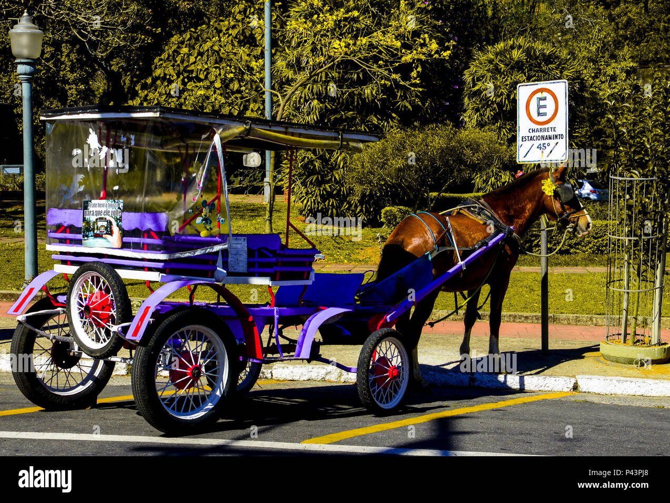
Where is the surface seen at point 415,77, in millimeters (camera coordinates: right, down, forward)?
(2511, -5415, 24068)

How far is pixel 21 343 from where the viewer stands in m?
6.69

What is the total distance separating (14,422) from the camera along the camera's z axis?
638 centimetres

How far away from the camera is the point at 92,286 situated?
6.54m

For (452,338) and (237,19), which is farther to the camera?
(237,19)

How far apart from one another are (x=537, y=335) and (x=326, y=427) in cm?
568

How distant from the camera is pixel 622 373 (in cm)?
859

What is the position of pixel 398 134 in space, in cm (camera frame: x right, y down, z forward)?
(159, -294, 1946)

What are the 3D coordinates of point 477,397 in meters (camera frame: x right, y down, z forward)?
(1.49, 1.52, 8.05)

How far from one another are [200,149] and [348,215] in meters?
16.8

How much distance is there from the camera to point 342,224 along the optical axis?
23.0 metres

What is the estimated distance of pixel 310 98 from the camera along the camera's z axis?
22.8 metres

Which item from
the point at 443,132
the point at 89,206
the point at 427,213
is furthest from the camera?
the point at 443,132

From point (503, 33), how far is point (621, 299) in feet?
87.3

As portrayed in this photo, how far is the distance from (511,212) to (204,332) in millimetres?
4316

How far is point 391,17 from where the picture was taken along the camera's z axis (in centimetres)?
2146

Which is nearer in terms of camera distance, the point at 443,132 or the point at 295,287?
the point at 295,287

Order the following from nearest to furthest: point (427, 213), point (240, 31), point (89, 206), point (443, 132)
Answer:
point (89, 206), point (427, 213), point (443, 132), point (240, 31)

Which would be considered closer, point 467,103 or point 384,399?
point 384,399

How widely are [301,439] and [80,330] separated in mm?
1998

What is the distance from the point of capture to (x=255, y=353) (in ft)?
21.6

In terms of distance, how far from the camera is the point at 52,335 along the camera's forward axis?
673 cm

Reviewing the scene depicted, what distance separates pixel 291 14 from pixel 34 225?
547 inches
